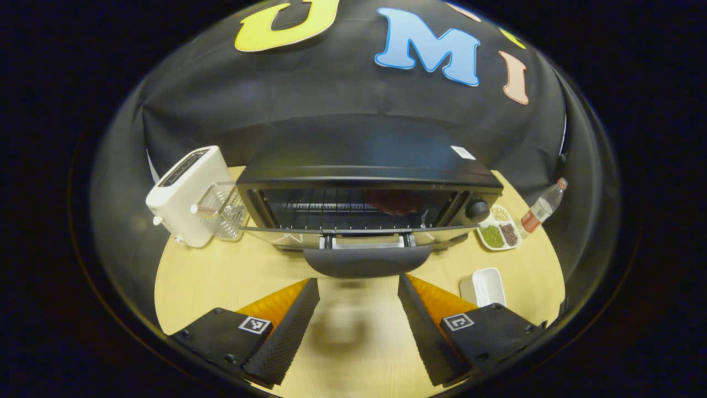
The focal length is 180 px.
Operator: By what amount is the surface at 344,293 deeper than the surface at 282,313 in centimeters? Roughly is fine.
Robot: roughly 16 centimetres
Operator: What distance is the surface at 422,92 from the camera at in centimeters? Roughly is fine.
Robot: roughly 41 centimetres
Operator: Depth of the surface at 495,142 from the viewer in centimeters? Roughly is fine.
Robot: roughly 52 centimetres
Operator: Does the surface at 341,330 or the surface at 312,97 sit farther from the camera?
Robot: the surface at 312,97
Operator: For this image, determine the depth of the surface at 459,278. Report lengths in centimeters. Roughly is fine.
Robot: roughly 25 centimetres
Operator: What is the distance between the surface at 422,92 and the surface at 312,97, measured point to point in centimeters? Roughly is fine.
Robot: roughly 33 centimetres
